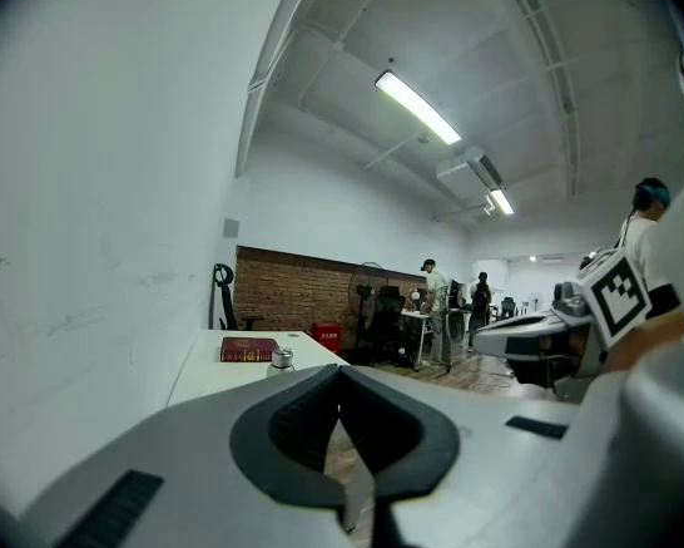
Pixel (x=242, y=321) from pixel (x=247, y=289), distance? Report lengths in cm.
41.1 centimetres
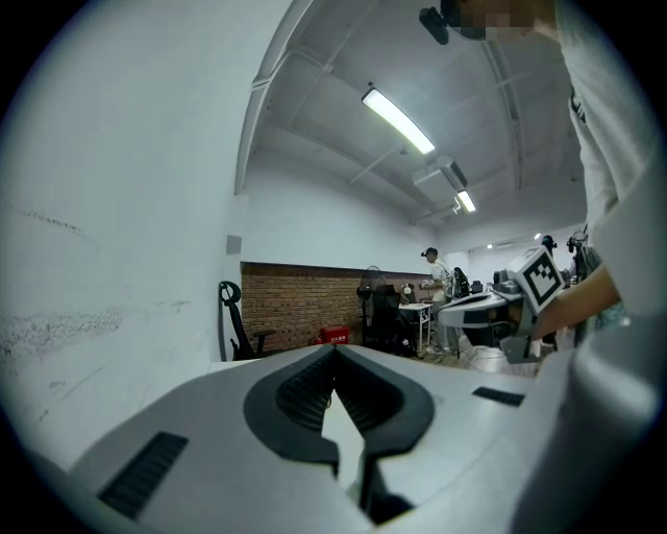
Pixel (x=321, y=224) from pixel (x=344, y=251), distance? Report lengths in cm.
57.4 centimetres
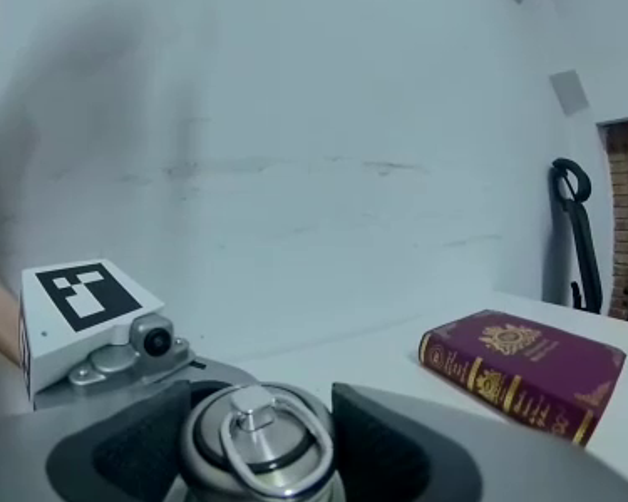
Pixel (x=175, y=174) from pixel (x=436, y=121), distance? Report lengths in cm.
53.9 centimetres
